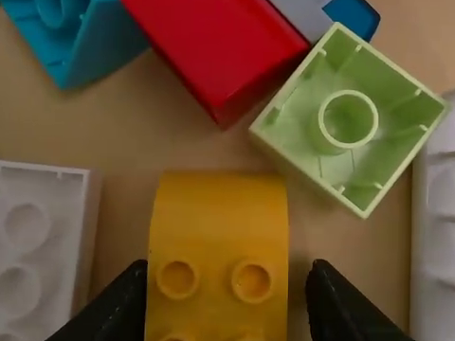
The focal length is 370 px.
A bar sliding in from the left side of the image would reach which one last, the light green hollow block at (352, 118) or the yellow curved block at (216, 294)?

the light green hollow block

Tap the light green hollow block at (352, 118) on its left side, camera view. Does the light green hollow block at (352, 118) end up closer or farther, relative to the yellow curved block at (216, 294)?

farther

